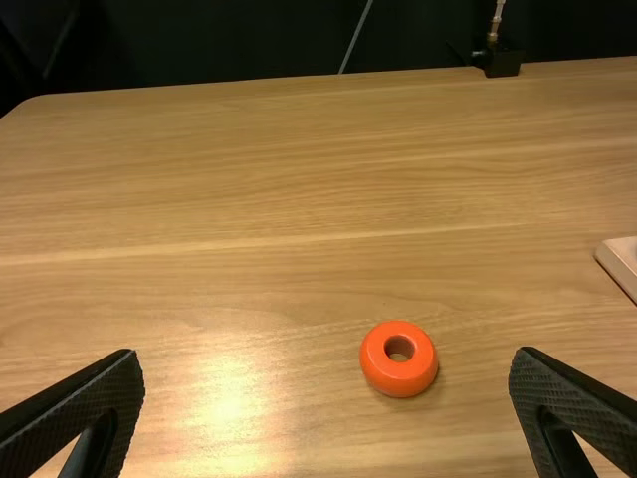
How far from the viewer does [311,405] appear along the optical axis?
0.21 meters

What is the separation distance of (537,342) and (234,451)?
0.19 metres

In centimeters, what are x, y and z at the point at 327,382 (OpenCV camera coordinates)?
(0.3, 8.4, 22.3)

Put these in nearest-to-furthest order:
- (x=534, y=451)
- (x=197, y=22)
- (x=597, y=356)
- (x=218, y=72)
(x=534, y=451)
(x=597, y=356)
(x=197, y=22)
(x=218, y=72)

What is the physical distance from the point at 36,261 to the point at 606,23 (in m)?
0.87

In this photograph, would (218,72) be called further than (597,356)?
Yes

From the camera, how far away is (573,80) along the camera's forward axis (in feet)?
1.71

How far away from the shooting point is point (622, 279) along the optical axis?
0.846 feet

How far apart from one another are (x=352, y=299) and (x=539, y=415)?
197 millimetres

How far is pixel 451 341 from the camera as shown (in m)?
0.24

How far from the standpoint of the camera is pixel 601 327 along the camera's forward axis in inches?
9.47

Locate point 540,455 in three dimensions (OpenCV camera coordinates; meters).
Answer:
(0.041, 0.041, 0.072)

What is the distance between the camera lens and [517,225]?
1.027ft

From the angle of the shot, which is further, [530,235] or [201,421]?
[530,235]

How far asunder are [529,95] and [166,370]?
0.52 m

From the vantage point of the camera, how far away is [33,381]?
0.23 meters

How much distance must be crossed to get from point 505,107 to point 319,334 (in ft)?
1.26

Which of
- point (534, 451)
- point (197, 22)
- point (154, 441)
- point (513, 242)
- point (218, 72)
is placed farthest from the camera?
point (218, 72)

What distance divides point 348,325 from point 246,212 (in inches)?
5.73

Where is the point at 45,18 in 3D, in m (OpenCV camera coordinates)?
(-0.399, -0.315, 0.557)

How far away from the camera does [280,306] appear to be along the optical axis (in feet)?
0.87

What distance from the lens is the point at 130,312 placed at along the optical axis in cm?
26.6

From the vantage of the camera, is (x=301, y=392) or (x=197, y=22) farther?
(x=197, y=22)
